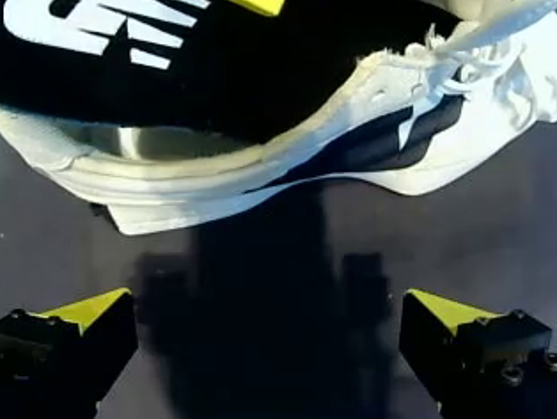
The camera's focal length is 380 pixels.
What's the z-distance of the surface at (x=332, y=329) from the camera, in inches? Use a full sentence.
The surface at (x=332, y=329) lies at roughly 7.6 inches from the camera.
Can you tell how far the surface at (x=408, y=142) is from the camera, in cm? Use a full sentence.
In camera coordinates, the surface at (x=408, y=142) has a depth of 14.6 centimeters.
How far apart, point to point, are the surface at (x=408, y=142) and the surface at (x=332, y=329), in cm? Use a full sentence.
The distance from the surface at (x=408, y=142) to the surface at (x=332, y=329) is 10.5 centimeters.
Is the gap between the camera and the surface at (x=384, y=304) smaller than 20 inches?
Yes
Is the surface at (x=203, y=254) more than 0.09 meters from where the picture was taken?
Yes
